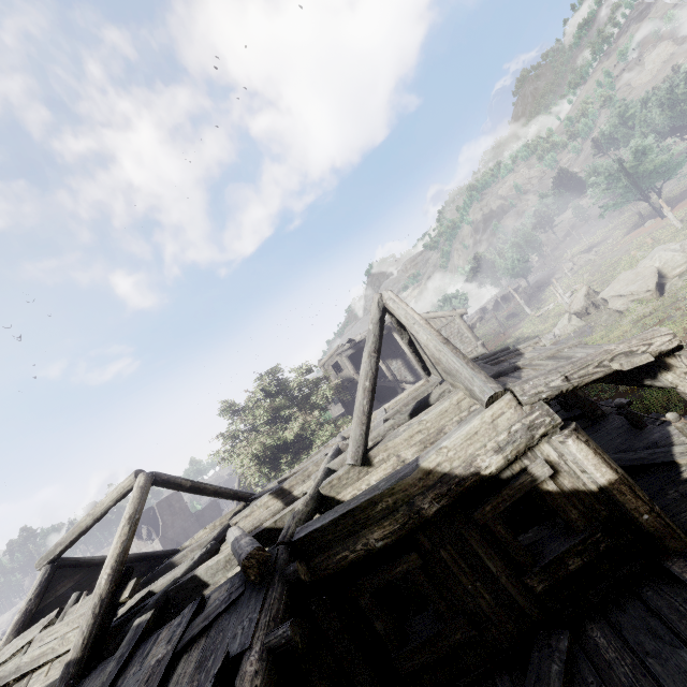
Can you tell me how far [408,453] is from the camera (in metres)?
7.84

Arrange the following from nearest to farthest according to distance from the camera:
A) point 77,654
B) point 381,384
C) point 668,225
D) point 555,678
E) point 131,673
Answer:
point 555,678 → point 131,673 → point 77,654 → point 381,384 → point 668,225

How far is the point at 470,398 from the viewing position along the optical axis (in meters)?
7.30

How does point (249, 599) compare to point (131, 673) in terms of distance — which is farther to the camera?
point (131, 673)

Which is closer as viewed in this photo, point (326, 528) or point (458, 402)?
point (326, 528)

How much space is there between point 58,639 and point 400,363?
991 inches

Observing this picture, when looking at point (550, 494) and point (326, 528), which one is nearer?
point (550, 494)

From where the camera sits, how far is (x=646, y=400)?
10.7m

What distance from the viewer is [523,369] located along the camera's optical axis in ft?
23.7

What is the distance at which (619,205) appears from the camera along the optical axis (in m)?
43.4

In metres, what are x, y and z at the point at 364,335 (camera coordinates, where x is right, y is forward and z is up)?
(1.68, 27.52, 0.64)

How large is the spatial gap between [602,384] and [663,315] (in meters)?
4.20

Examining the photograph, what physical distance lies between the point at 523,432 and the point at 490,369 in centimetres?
343

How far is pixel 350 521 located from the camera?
5578 millimetres

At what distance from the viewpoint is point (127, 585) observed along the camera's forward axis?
7828 millimetres

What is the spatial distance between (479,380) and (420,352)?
631 centimetres

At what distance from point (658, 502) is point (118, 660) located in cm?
948

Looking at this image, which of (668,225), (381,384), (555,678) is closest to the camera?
(555,678)

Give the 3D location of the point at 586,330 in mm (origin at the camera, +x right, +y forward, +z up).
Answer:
(16932, 23922, 934)

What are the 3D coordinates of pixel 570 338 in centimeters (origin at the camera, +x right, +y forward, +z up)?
(1638, 2478, 35)

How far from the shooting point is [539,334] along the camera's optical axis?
33.4m

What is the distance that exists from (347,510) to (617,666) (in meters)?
3.78

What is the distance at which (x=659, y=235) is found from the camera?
3466 cm
